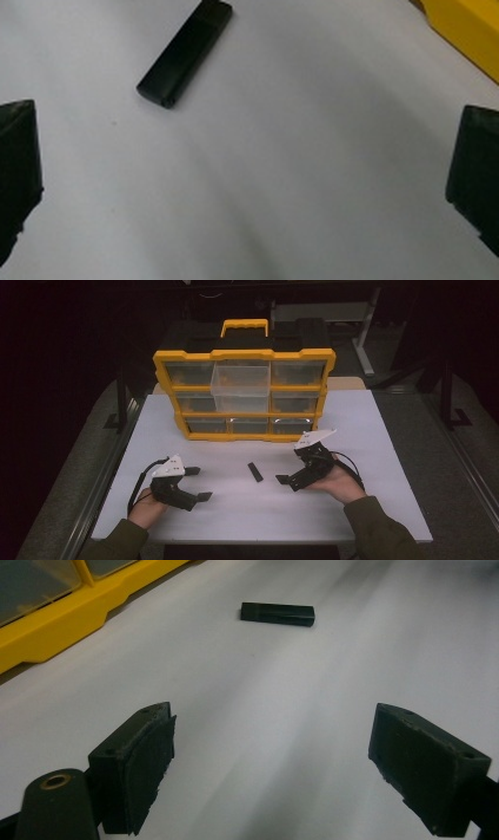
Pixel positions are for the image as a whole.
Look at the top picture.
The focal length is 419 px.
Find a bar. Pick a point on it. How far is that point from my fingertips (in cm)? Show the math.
Where the fingertips would meet: pixel (233, 106), depth ≈ 11.2 cm
Bar: pixel (185, 50), depth ≈ 19.5 cm
Ahead = object depth − fingertip depth = 19.5 − 11.2 = 8.3 cm
Right of the fingertips ≈ -1.6 cm
Down from the fingertips ≈ -2.1 cm
Distance = √(ahead² + right² + down²) = √(8.3² + (-1.6)² + (-2.1)²) = 8.7 cm
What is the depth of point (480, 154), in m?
0.080
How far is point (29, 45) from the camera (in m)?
0.218
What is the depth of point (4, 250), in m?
0.075
